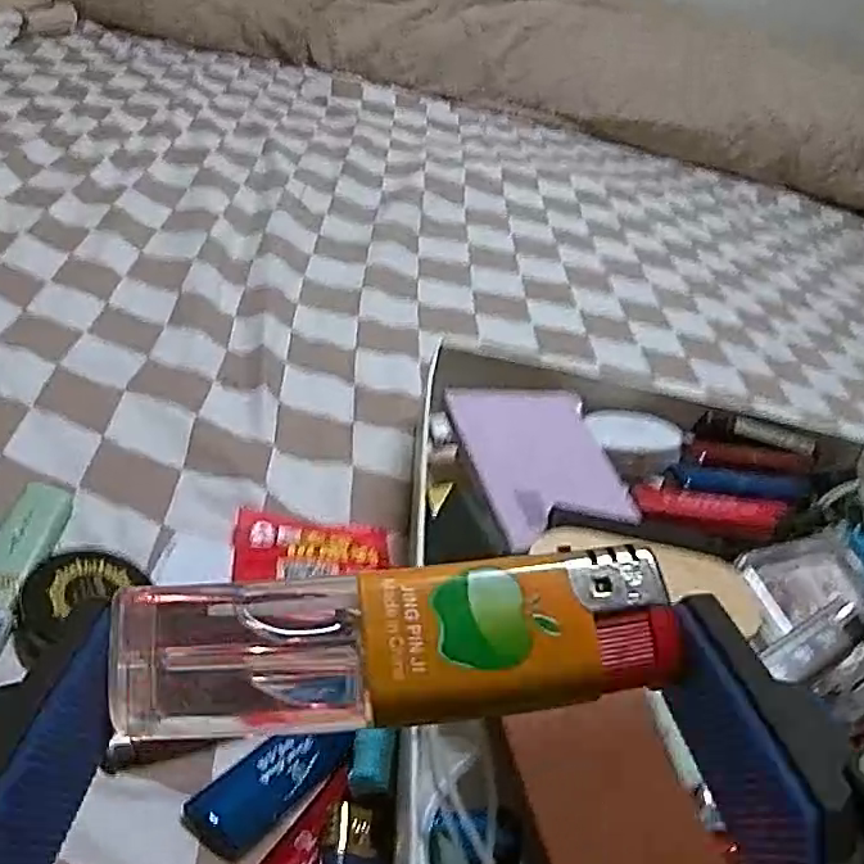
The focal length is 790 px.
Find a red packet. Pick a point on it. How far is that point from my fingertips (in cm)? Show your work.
Where the fingertips would meet: at (387, 604), depth ≈ 13.1 cm
Red packet: at (271, 546), depth ≈ 31.1 cm
Forward = object depth − fingertip depth = 31.1 − 13.1 = 18.0 cm
Right of the fingertips ≈ -4.7 cm
Down from the fingertips ≈ 2.5 cm
Straight-line distance = √(forward² + right² + down²) = √(18.0² + (-4.7)² + 2.5²) = 18.8 cm
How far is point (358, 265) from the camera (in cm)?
56.3
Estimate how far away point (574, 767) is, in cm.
19.1
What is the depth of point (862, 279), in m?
0.81
